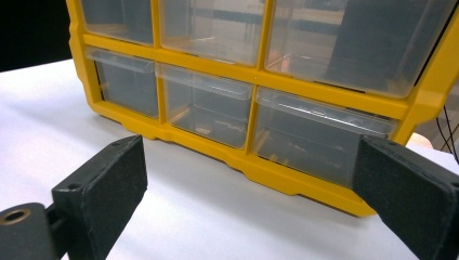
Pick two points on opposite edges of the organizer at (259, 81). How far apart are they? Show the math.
Real span ≈ 39.6 cm
Edges: (91, 107), (441, 107)
Apparent span = 441 - 91 = 350 px
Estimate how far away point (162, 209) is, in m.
0.22
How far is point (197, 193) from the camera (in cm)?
24.0
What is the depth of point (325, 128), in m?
0.21
